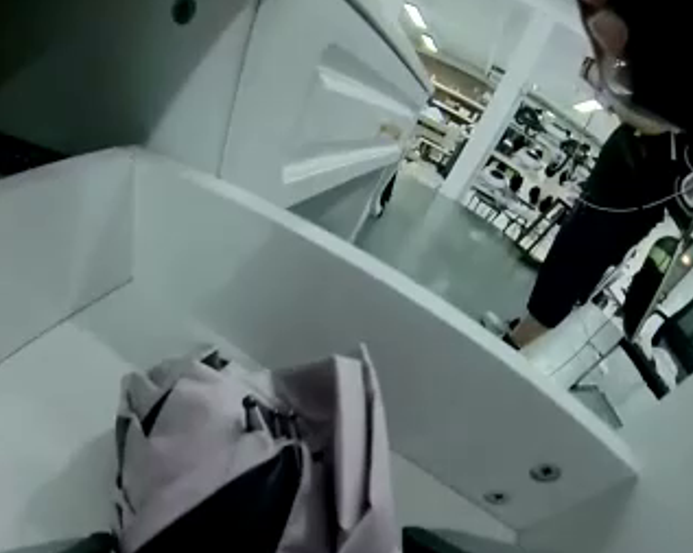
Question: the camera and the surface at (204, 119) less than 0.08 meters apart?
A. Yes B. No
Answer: B

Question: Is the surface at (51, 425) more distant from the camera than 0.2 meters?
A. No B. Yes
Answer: A

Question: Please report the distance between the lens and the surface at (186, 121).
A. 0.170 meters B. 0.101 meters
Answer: A

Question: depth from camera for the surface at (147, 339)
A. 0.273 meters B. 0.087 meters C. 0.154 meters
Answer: C

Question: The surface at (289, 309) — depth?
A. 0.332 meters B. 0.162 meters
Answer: B

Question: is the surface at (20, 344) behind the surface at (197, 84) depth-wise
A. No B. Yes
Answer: A

